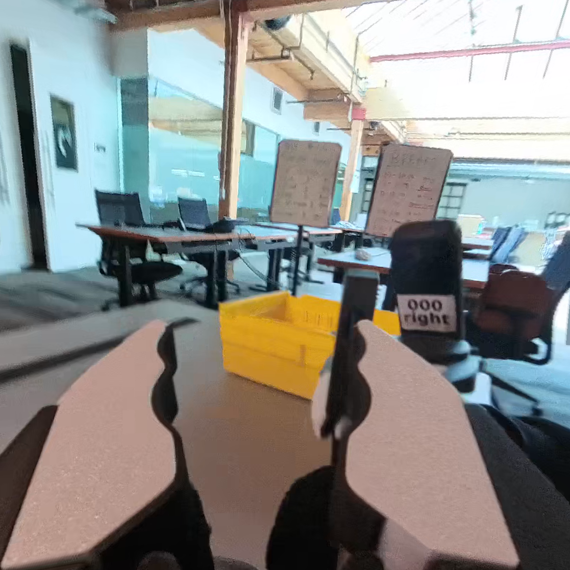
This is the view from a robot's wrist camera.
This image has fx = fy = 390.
Prompt: If I'm looking through this camera, how far away is the brown table @ <241, 422>? Reply in plain English.
Response: I'd say 44.6cm.

Prompt: In terms of distance from the camera, does the yellow bin @ <272, 345> exceed the spot at pixel <42, 154>?
Response: No.

Prompt: Say how far the yellow bin @ <272, 345> is from the spot at pixel <380, 282>. Reply in plain English.
Response: About 145.4cm apart.

Prompt: please estimate depth for the spot at pixel <450, 365>
Reply in plain English.
Response: Somewhere near 24.1cm.

